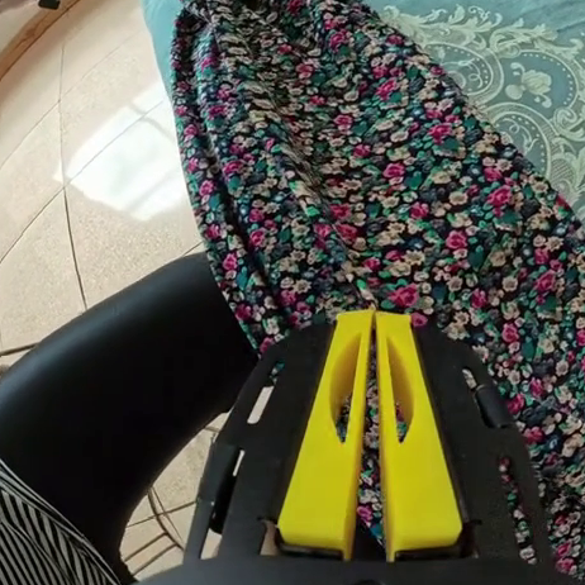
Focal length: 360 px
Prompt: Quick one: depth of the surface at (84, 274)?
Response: The surface at (84, 274) lies at roughly 51.1 inches from the camera.

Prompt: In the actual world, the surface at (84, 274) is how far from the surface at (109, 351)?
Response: The distance of the surface at (84, 274) from the surface at (109, 351) is about 47.7 inches.

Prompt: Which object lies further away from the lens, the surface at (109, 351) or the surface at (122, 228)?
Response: Of the surface at (109, 351) and the surface at (122, 228), the more remote from the camera is the surface at (122, 228).

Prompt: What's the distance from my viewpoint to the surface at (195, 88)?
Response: The surface at (195, 88) lies at roughly 14.3 inches from the camera.

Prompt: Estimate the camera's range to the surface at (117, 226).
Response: From where the picture was taken, the surface at (117, 226) is about 50.0 inches away.

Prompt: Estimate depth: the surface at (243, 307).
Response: The distance from the camera to the surface at (243, 307) comes out to 12.2 inches.

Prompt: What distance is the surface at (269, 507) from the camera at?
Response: The z-distance from the camera to the surface at (269, 507) is 2.4 inches.

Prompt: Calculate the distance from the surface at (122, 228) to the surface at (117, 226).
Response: The distance separating the surface at (122, 228) and the surface at (117, 226) is roughly 1.3 inches.

